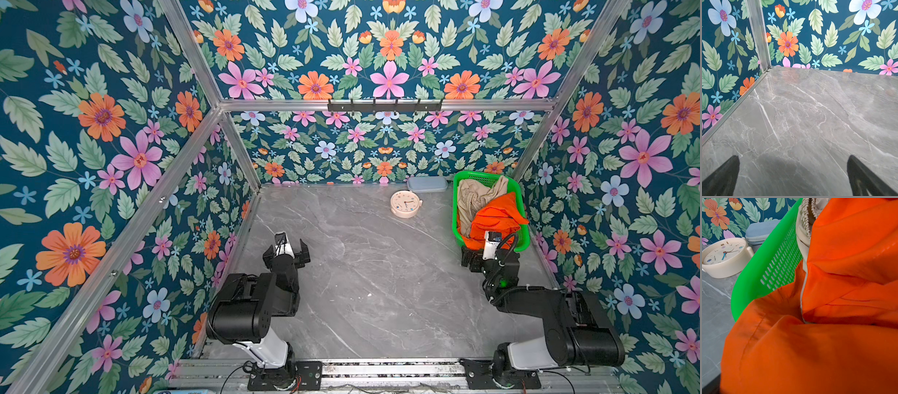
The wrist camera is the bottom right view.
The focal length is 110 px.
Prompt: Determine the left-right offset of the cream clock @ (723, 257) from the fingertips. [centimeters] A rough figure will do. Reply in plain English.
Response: The arm's lateral step to align the jaws with the cream clock @ (723, 257) is 21cm left.

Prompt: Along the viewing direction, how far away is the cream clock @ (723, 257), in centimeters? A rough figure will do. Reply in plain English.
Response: Along the camera's viewing axis, the cream clock @ (723, 257) is 28cm out.

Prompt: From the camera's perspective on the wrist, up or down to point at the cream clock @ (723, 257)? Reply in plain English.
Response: For pointing at the cream clock @ (723, 257), the required shift in the wrist image is up.

